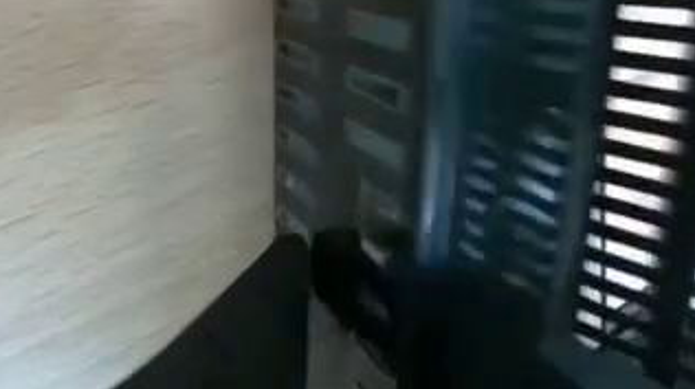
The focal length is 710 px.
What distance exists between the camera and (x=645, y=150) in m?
0.17

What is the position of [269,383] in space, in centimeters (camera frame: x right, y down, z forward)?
(-0.7, 1.7, 6.4)

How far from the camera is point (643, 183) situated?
0.579 ft

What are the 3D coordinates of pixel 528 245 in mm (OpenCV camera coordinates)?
(45, 12, 185)

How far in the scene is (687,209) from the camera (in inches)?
6.68

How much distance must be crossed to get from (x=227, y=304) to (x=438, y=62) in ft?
0.12

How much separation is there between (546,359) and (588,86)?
124 mm

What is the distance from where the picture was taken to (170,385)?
2.42 inches

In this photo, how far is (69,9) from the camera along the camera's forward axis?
0.13m

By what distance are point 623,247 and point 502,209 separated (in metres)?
0.03

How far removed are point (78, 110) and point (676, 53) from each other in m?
0.13

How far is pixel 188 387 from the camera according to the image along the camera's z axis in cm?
6.2

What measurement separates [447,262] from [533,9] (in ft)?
0.34

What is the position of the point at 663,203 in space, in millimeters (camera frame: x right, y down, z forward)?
(73, 2, 173)

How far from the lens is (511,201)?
18.2 cm

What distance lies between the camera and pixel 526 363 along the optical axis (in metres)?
0.07

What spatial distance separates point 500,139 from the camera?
0.581 ft
